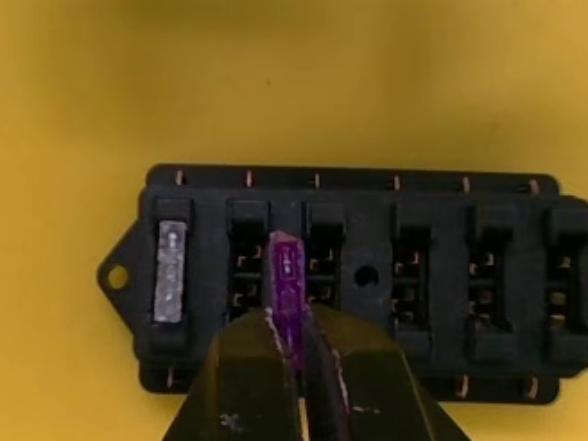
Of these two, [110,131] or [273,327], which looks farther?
[110,131]

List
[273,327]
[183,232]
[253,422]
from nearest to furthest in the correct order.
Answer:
[253,422], [273,327], [183,232]

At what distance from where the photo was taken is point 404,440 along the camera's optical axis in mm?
66

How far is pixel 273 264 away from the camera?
10.8 cm

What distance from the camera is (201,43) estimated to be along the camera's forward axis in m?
0.17

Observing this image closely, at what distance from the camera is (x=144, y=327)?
0.13 metres

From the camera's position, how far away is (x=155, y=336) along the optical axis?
5.08 inches

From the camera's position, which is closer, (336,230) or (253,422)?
(253,422)

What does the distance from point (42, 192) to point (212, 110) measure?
0.04 metres

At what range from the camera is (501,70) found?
0.17 meters

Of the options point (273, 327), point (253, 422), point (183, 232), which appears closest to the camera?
point (253, 422)

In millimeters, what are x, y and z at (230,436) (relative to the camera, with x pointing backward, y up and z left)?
(-65, -20, 6)

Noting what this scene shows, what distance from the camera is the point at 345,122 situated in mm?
166

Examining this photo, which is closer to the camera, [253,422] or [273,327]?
[253,422]

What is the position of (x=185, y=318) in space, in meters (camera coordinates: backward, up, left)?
(-0.130, -0.019, 0.021)

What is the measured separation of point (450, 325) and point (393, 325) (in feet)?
0.04

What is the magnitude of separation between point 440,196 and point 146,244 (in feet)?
0.19

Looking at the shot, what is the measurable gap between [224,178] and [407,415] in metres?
0.09

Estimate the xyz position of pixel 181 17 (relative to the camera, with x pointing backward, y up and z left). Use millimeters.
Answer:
(-166, 48, 27)

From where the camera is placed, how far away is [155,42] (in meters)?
0.16

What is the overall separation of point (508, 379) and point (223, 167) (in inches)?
2.97

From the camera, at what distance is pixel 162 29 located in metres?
0.17

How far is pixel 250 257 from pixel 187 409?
68mm
